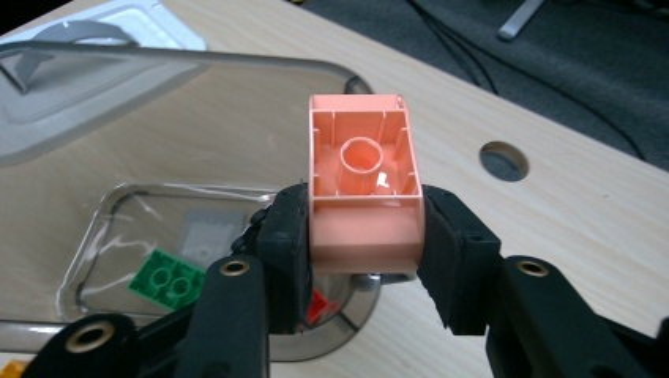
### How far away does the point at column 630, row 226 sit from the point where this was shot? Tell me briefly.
The camera is 30.9 cm from the point at column 630, row 226.

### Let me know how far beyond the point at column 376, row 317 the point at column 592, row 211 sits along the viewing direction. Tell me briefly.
5.8 cm, approximately.

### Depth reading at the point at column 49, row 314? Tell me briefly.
The depth is 24.6 cm.

